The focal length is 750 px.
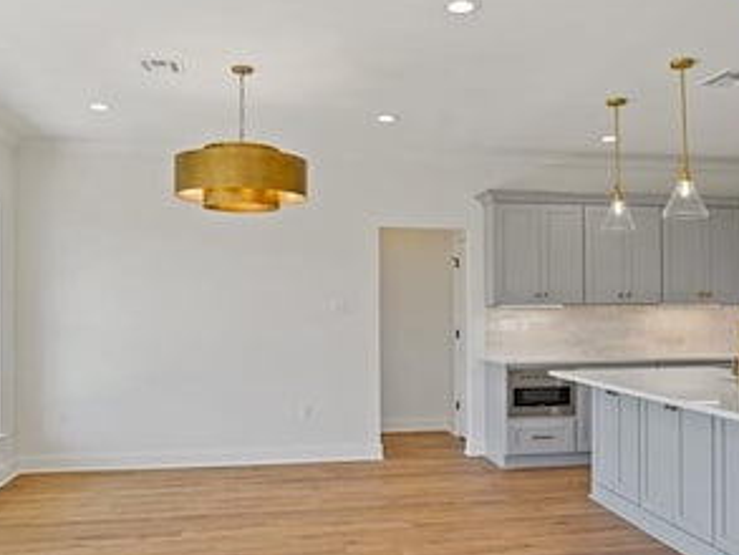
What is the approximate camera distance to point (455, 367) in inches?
314

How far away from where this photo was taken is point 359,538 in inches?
172

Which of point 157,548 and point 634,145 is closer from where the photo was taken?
point 157,548

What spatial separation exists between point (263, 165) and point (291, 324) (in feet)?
9.98

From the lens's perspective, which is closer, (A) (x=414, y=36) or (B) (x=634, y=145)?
(A) (x=414, y=36)

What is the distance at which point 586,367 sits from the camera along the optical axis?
6313 millimetres

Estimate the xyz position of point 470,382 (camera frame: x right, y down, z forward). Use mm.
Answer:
(934, 965, 6816)

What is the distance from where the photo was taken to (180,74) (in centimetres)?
449

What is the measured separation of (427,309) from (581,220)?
2.35 m

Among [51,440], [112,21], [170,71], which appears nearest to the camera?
[112,21]

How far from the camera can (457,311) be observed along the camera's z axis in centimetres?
731

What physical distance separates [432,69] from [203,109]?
180 cm

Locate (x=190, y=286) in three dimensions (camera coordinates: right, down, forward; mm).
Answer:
(-1522, 82, 6497)

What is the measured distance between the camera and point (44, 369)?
6.31 m

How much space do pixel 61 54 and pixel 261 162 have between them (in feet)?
4.48

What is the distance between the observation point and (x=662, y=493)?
4.20 meters

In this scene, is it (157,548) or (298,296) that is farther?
(298,296)

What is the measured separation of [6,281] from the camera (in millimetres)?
6068

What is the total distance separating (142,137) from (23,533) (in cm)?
313

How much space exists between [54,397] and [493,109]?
4233 millimetres

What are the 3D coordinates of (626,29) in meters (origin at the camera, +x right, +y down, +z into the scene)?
(1.27, -1.22, 3.67)

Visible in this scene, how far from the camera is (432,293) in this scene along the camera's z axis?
27.7ft

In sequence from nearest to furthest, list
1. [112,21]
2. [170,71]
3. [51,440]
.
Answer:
[112,21], [170,71], [51,440]
